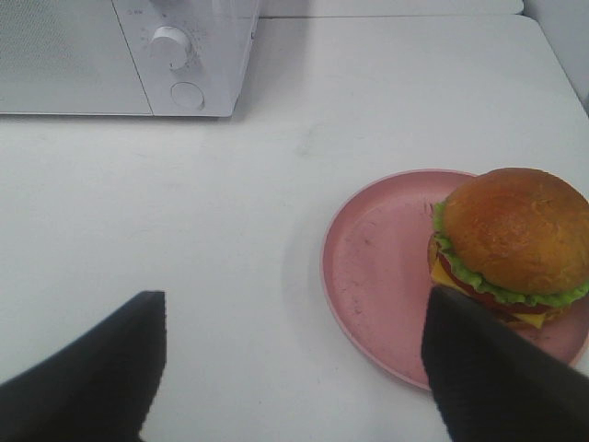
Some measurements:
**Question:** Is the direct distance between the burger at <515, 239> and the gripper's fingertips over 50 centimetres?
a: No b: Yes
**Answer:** a

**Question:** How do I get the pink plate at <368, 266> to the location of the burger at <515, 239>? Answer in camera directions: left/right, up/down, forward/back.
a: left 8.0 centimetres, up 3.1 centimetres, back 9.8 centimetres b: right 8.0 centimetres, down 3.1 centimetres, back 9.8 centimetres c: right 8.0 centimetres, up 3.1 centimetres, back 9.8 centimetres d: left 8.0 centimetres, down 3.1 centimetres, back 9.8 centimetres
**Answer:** c

